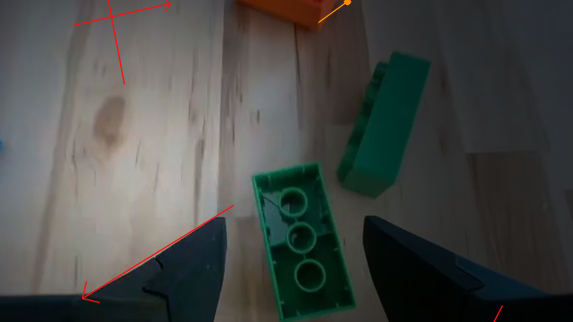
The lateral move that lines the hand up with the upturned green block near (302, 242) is 0.4 cm right.
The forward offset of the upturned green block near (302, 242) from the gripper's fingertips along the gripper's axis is 2.2 cm.
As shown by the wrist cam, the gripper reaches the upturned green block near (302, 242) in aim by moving down.
